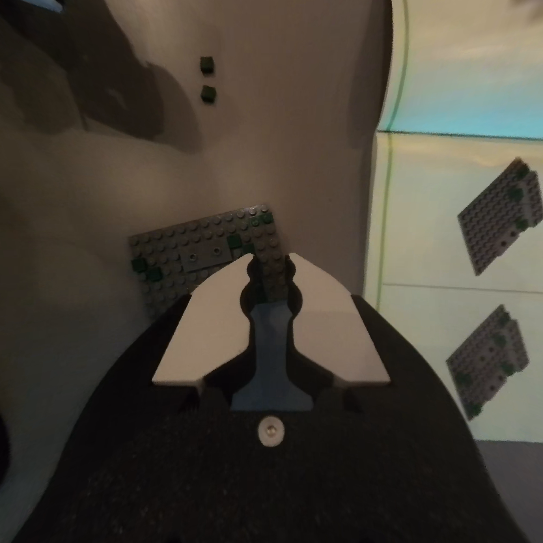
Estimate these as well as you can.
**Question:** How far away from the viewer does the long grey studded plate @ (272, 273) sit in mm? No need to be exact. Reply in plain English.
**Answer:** Looks like 148 mm.

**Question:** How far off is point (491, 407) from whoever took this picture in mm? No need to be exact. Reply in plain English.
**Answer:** The depth is 151 mm.

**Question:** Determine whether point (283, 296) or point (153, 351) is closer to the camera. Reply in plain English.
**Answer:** The nearer one is point (153, 351).

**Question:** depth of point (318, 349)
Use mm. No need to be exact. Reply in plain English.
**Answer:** The camera is 72 mm from point (318, 349).

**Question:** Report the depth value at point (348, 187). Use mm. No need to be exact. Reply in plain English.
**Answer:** Roughly 154 mm from the viewpoint.

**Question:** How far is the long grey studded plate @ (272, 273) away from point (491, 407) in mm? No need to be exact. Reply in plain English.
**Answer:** It's about 170 mm.

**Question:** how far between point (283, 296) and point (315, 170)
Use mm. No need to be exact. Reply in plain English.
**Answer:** The distance is about 87 mm.

